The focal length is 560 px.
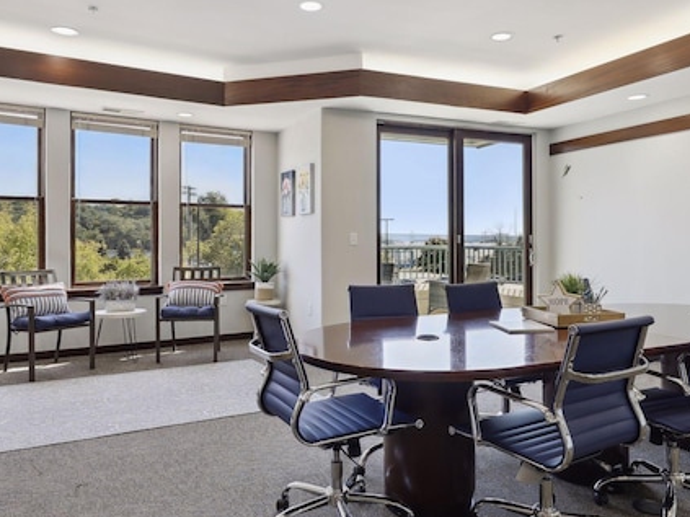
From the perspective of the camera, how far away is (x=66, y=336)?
5.63 meters

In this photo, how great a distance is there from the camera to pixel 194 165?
6373mm

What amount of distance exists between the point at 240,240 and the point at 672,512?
523 cm

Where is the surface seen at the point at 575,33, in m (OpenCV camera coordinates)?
(1.83, -1.79, 4.44)

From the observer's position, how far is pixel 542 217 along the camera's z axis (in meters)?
6.70

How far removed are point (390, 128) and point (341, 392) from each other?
9.77 ft

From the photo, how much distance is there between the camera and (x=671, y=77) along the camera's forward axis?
14.7ft

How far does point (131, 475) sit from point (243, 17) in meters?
3.14

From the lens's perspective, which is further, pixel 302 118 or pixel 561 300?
pixel 302 118

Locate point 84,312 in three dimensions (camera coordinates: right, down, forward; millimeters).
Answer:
(-2521, 518, 5308)

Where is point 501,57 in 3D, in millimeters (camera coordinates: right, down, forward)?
(1412, -1815, 5022)

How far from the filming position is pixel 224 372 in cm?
501

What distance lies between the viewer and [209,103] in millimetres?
5298

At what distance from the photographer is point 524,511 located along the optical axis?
221 cm

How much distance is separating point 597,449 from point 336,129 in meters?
4.14

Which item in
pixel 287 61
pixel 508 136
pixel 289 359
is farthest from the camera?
pixel 508 136

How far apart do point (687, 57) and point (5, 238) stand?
6233 mm

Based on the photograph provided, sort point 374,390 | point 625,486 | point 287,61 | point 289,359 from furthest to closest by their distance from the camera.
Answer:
point 287,61, point 374,390, point 625,486, point 289,359

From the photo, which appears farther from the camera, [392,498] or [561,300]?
[561,300]

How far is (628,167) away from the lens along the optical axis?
18.9 ft

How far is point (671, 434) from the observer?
7.77 feet

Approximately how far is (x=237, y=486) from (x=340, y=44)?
356 cm
